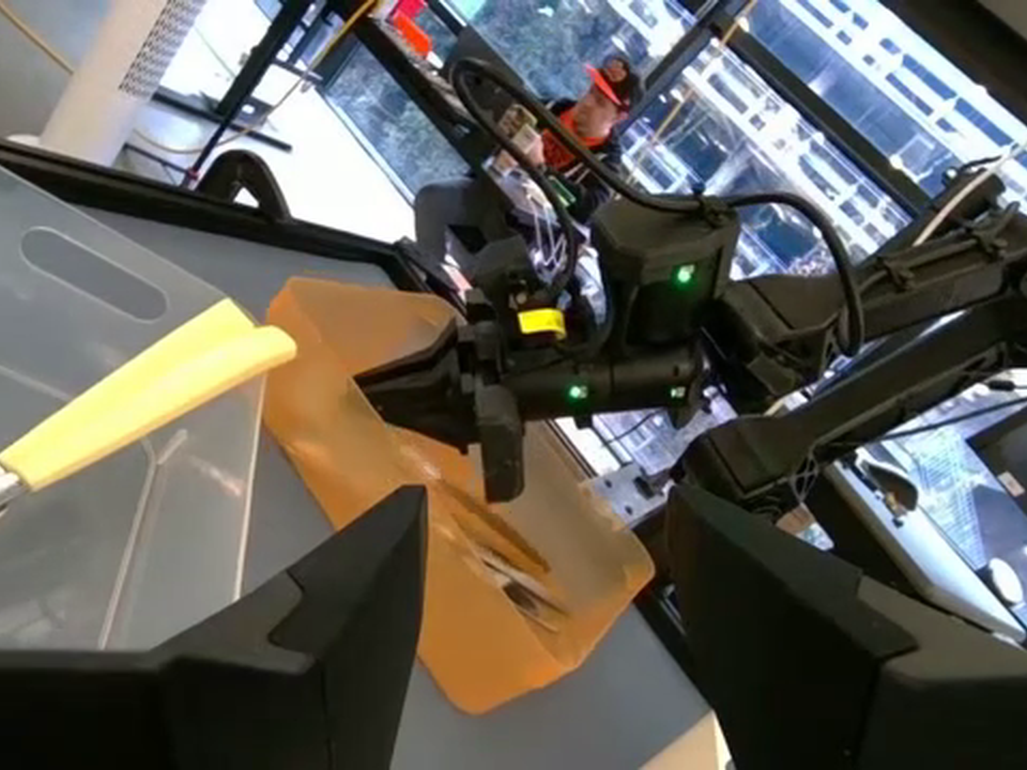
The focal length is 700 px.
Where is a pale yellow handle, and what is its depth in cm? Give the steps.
Pixel: (221, 349)
Endpoints: (126, 363), (159, 426)
Size in pixels = √((159 − 126)² + (426 − 363)²) = 71 px
Physical size ≈ 2.5 cm
Depth = focal length × physical size / size in pixels = 700 × 2.5 / 71 = 24.6 cm
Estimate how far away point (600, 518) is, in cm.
48.6
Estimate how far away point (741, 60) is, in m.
3.16
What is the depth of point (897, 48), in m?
2.92
